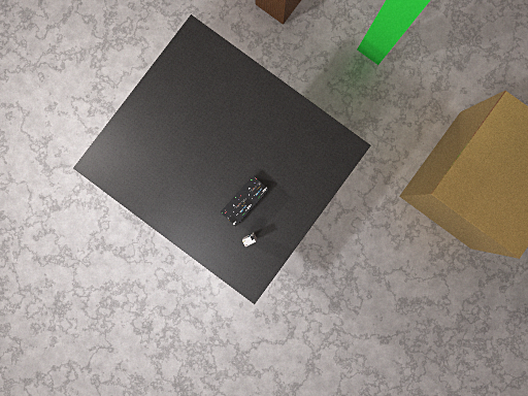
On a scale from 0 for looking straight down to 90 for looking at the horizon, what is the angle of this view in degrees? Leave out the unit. 2
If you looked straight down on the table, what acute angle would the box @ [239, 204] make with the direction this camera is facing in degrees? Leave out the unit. 44
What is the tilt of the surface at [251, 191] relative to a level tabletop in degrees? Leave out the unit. 0
